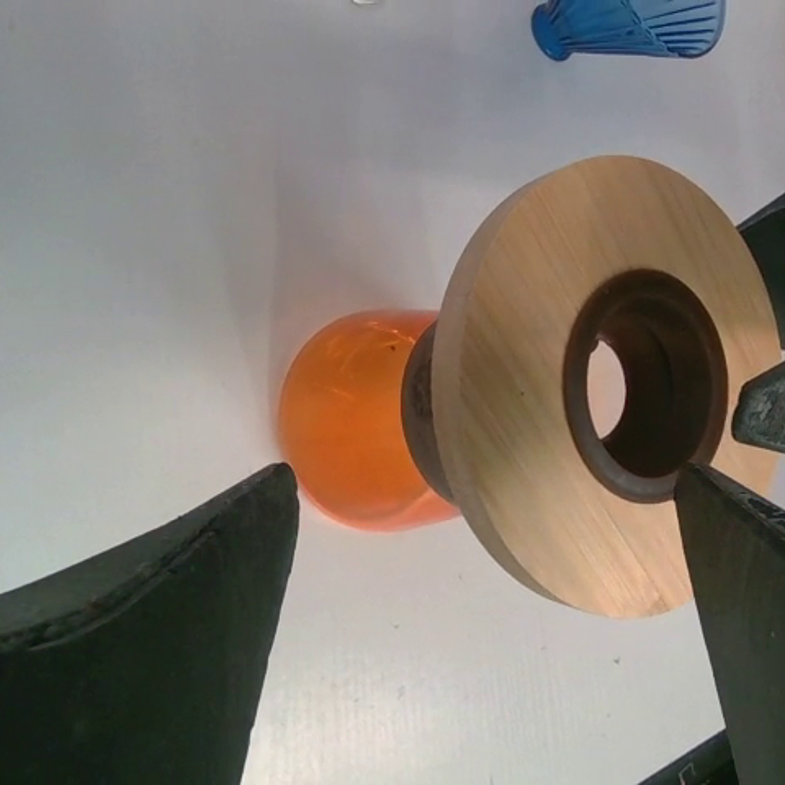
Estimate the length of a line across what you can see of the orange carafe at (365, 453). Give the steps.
Real span ≈ 8.7 cm
Edge pixels: (351, 316), (374, 531)
Apparent span = √((374 - 351)² + (531 - 316)²) = 216 px
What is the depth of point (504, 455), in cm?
15.7
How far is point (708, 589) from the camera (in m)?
0.13
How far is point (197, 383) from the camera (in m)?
0.25
